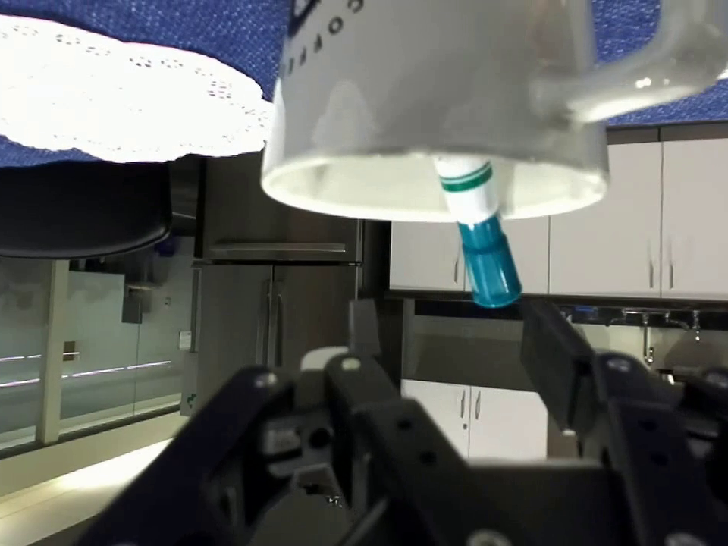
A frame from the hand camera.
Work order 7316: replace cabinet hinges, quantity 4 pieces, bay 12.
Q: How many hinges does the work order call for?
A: The work order calls for 4 pieces.
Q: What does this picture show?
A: It shows a black gripper close to a white mug holding a teal-ended, marker-like object, with a kitchen area in the background.
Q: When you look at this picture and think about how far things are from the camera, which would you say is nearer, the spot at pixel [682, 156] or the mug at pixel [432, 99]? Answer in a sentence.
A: Of the spot at pixel [682, 156] and the mug at pixel [432, 99], the shallower in depth is the mug at pixel [432, 99].
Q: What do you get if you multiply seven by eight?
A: Seven multiplied by eight is 56.
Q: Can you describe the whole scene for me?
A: A white mug with dark printing hangs into view upside down near a black gripper, with a marker-like object with a teal end sticking out of the mug. Blue fabric and a white lacy cloth are at the top of the picture. Behind them is a kitchen area with white cabinets, a dark metallic refrigerator and glass panels.
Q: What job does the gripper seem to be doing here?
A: It seems to be putting a marker-like object into a mug or taking it out.
